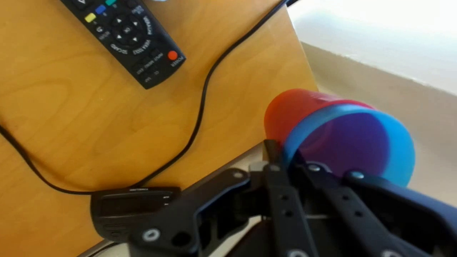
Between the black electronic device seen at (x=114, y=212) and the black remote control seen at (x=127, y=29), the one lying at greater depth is the black electronic device.
